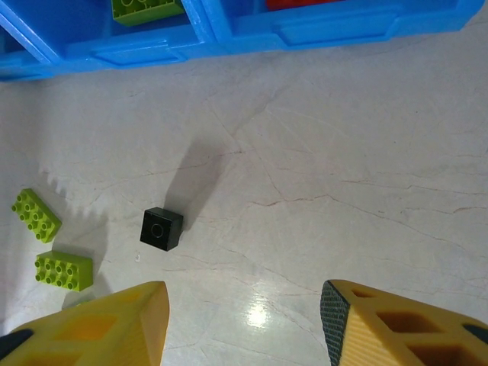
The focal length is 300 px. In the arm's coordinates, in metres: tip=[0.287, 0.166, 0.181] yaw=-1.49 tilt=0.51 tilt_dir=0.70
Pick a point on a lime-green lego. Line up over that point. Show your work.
Lime-green lego: pixel (33, 211)
Going straight down, the gripper lands at: (305, 214)
Gap right in the image ≈ -0.313 m
Gap up in the image ≈ -0.008 m
Image right, in the arm's axes = (cos(yaw), sin(yaw)) = (cos(-1.49), sin(-1.49)) = (0.081, -0.997)
Image up, in the arm's axes = (-sin(yaw), cos(yaw)) = (0.997, 0.081)
Move = gap right × image right + gap up × image up = -0.313 × (0.081, -0.997) + (-0.008) × (0.997, 0.081) = (-0.033, 0.311) m
Goal = tip + move = (0.287, 0.166) + (-0.033, 0.311) = (0.254, 0.477) m
Length of the move = √((-0.033)² + 0.311²) = 0.313 m
Lined up before the move (within 0.02 m)? 0.313 ≥ 0.02, so no
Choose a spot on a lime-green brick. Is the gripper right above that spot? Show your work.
Lime-green brick: pixel (149, 13)
Going straight down, the gripper lands at: (305, 214)
Gap right in the image ≈ -0.130 m
Gap up in the image ≈ 0.176 m
Image right, in the arm's axes = (cos(yaw), sin(yaw)) = (cos(-1.49), sin(-1.49)) = (0.081, -0.997)
Image up, in the arm's axes = (-sin(yaw), cos(yaw)) = (0.997, 0.081)
Move = gap right × image right + gap up × image up = -0.130 × (0.081, -0.997) + 0.176 × (0.997, 0.081) = (0.165, 0.144) m
Goal = tip + move = (0.287, 0.166) + (0.165, 0.144) = (0.452, 0.310) m
Length of the move = √(0.165² + 0.144²) = 0.219 m
Lined up (within 0.02 m)? 0.219 ≥ 0.02, so no
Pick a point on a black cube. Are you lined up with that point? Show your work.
Black cube: pixel (162, 224)
Going straight down, the gripper lands at: (305, 214)
Gap right in the image ≈ -0.127 m
Gap up in the image ≈ -0.011 m
Image right, in the arm's axes = (cos(yaw), sin(yaw)) = (cos(-1.49), sin(-1.49)) = (0.081, -0.997)
Image up, in the arm's axes = (-sin(yaw), cos(yaw)) = (0.997, 0.081)
Move = gap right × image right + gap up × image up = -0.127 × (0.081, -0.997) + (-0.011) × (0.997, 0.081) = (-0.021, 0.126) m
Goal = tip + move = (0.287, 0.166) + (-0.021, 0.126) = (0.266, 0.292) m
Length of the move = √((-0.021)² + 0.126²) = 0.128 m
Lined up (within 0.02 m)? 0.128 ≥ 0.02, so no
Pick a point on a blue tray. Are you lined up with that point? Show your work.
Blue tray: pixel (63, 37)
Going straight down, the gripper lands at: (305, 214)
Gap right in the image ≈ -0.193 m
Gap up in the image ≈ 0.152 m
Image right, in the arm's axes = (cos(yaw), sin(yaw)) = (cos(-1.49), sin(-1.49)) = (0.081, -0.997)
Image up, in the arm's axes = (-sin(yaw), cos(yaw)) = (0.997, 0.081)
Move = gap right × image right + gap up × image up = -0.193 × (0.081, -0.997) + 0.152 × (0.997, 0.081) = (0.136, 0.205) m
Goal = tip + move = (0.287, 0.166) + (0.136, 0.205) = (0.423, 0.371) m
Length of the move = √(0.136² + 0.205²) = 0.246 m
Lined up (within 0.02 m)? 0.246 ≥ 0.02, so no
